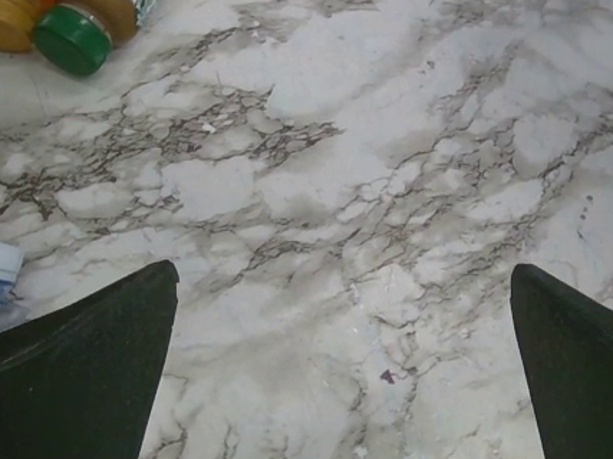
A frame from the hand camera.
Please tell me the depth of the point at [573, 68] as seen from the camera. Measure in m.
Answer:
Looks like 0.472m.
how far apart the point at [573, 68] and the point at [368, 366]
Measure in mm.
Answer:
That's roughly 328mm.
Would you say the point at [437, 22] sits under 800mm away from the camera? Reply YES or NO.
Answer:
YES
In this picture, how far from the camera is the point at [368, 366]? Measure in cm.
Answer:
It's 34.6cm away.
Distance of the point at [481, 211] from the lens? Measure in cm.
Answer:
About 40.1cm from the camera.
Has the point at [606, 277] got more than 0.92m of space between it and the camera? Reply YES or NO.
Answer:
NO
